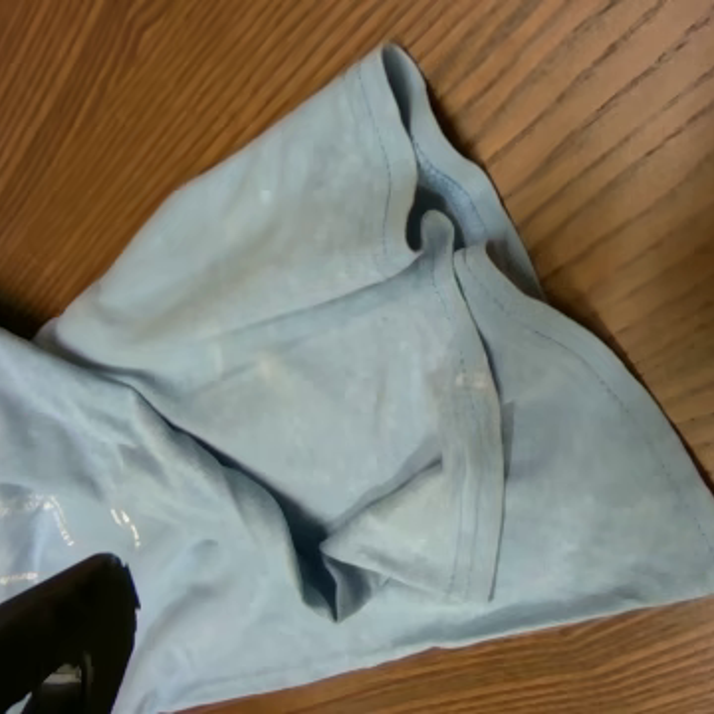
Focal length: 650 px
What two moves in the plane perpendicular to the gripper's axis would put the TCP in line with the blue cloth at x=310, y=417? 1.9 in to the left / 2.1 in down
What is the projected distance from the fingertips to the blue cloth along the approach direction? About 5.6 in
